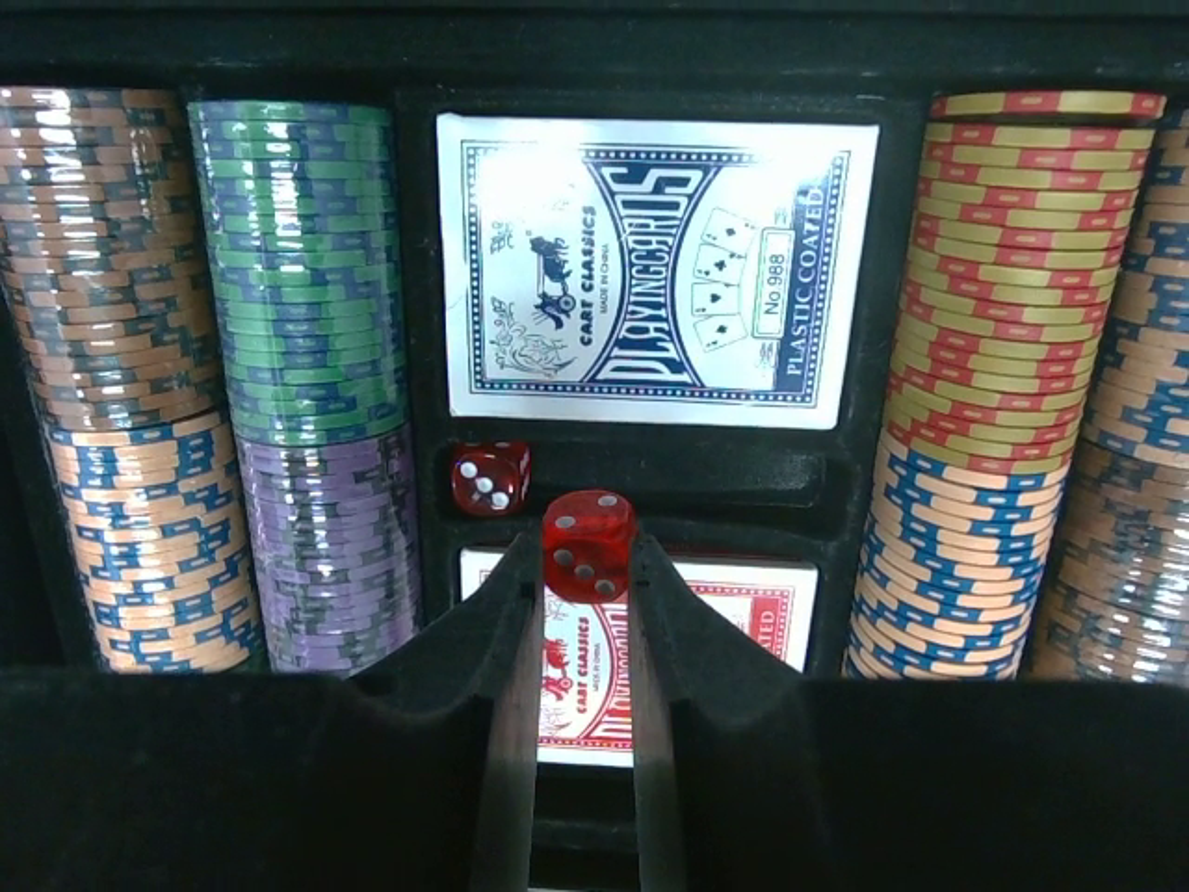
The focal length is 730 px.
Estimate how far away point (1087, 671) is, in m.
0.169
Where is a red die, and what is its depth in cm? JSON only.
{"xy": [587, 528], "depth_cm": 14.7}
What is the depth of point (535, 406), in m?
0.170
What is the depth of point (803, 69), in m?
0.131
